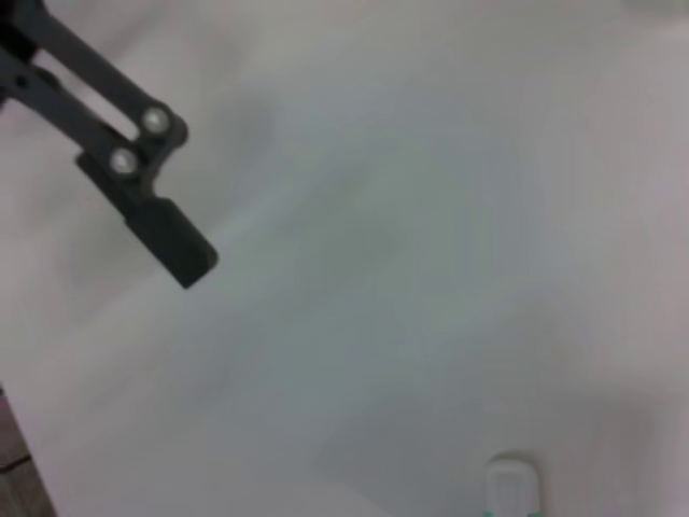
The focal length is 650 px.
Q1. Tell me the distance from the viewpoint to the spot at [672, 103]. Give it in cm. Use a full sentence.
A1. Seen from the camera, the spot at [672, 103] lies at a depth of 19.6 centimetres.

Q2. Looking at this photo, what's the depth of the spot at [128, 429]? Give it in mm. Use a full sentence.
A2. In this image, the depth of the spot at [128, 429] is roughly 233 millimetres.

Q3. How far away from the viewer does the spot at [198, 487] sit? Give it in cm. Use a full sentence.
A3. The distance between the lens and the spot at [198, 487] is 22.3 centimetres.

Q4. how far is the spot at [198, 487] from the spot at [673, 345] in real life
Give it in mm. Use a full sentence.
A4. The 3D distance between the spot at [673, 345] and the spot at [198, 487] comes to 157 millimetres.

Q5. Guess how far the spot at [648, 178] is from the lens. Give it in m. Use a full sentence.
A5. The spot at [648, 178] sits 0.195 metres from the camera.

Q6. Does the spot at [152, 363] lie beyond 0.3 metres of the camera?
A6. nope

